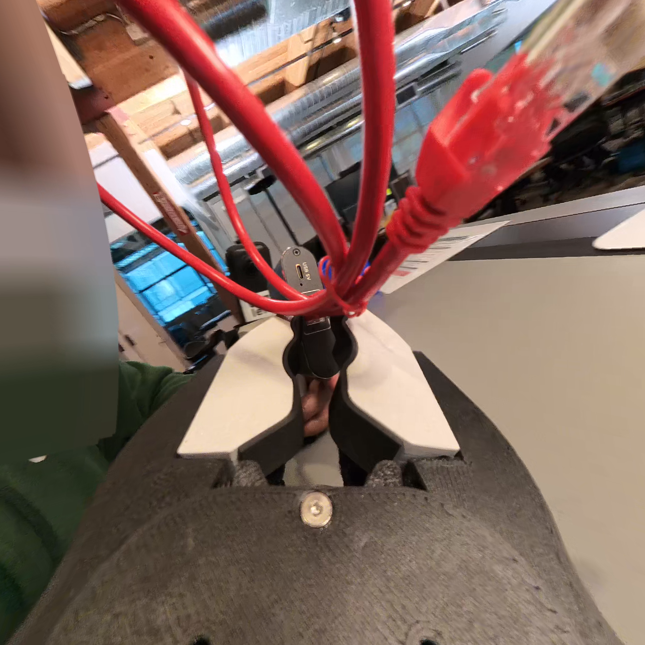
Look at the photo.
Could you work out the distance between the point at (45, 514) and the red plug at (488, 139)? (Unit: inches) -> About 14 in
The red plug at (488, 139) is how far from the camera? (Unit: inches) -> About 2 in
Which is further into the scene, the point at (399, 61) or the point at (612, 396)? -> The point at (399, 61)
